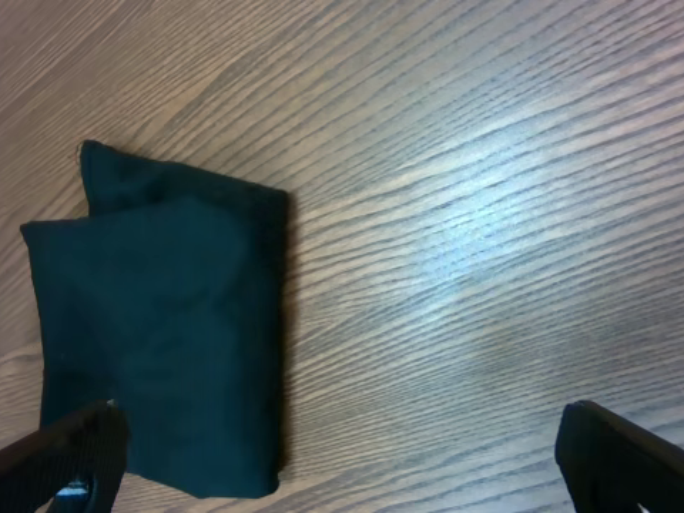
Lining my fingers up with the black fabric at x=157, y=272 takes a sideways move of 0.12 m left.
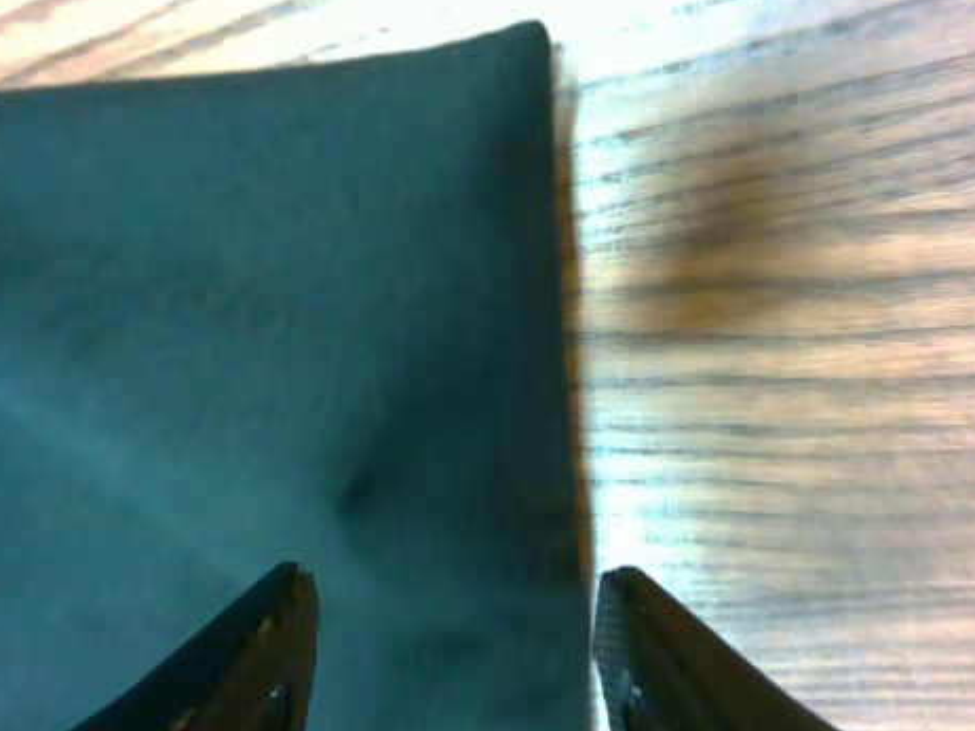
Lining my fingers up with the black fabric at x=176, y=339 takes a sideways move of 0.06 m left.
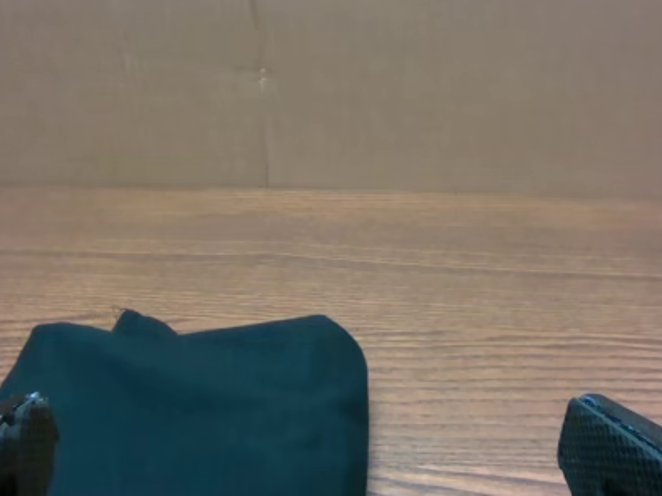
Lining my fingers up with the black fabric at x=213, y=418 takes a sideways move of 0.05 m left.
